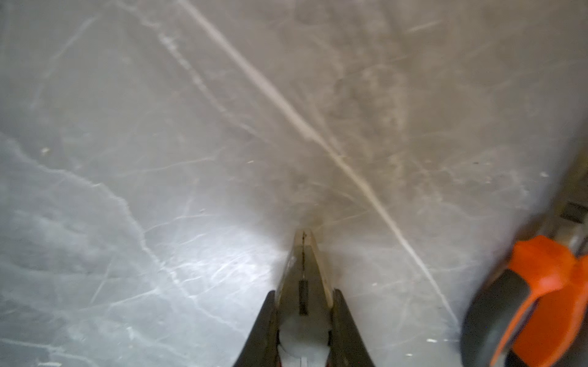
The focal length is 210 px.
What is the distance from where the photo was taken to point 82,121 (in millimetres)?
95

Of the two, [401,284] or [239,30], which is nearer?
[239,30]

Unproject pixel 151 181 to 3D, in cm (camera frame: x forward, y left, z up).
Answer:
(10.3, 7.4, 0.1)

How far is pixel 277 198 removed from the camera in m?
0.109

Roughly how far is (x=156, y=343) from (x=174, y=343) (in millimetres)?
10

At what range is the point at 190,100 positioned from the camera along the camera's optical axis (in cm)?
9.6

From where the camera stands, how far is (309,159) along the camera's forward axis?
0.344 feet

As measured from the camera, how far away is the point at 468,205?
4.53 inches

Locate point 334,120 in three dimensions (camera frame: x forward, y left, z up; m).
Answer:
(0.101, -0.017, 0.029)

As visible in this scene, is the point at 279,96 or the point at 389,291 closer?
the point at 279,96

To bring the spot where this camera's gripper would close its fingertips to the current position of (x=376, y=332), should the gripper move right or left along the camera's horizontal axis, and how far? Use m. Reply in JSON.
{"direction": "right", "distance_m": 0.048}

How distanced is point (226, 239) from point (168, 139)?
5.5 cm

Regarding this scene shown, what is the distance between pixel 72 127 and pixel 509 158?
0.715 ft

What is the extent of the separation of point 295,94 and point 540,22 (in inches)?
4.68

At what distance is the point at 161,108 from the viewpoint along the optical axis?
3.78 inches

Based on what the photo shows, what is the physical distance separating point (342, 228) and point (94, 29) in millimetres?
142

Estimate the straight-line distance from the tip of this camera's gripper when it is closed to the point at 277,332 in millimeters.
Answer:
19

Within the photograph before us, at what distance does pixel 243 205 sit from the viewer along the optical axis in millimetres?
108

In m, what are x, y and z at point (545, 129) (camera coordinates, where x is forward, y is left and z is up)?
(0.108, -0.128, 0.027)

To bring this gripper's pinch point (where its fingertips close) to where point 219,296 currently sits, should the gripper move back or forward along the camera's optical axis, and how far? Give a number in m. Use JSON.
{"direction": "forward", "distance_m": 0.025}

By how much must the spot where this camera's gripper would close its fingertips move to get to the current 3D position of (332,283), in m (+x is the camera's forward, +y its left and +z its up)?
(0.027, -0.018, -0.004)

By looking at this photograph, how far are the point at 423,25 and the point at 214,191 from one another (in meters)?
0.123

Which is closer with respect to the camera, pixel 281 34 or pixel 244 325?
pixel 281 34

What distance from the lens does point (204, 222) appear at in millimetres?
109

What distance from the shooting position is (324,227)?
0.114 meters
